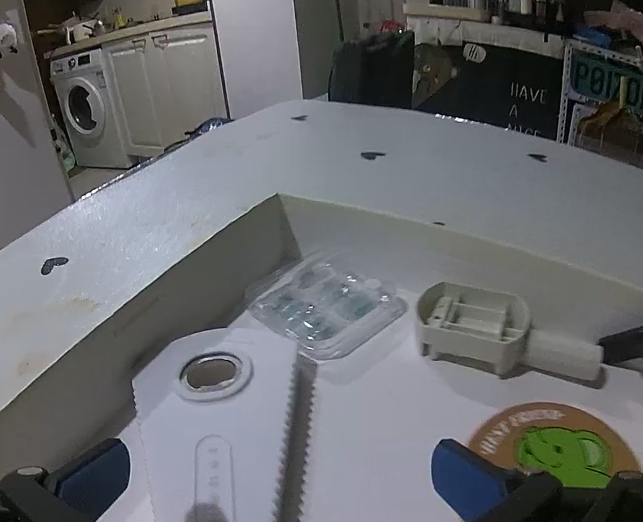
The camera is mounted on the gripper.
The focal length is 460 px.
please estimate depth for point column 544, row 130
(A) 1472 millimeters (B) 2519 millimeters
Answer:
A
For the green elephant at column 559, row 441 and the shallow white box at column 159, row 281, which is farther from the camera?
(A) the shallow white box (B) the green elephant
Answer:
A
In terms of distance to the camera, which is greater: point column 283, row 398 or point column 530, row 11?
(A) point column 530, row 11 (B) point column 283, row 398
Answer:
A
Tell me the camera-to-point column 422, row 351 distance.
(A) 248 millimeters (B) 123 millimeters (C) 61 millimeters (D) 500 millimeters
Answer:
A
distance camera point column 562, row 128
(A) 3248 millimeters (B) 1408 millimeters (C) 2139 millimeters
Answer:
B
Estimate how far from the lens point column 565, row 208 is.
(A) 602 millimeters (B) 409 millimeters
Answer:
B
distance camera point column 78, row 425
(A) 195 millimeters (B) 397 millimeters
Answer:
A
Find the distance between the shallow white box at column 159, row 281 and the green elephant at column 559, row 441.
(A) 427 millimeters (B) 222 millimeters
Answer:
B
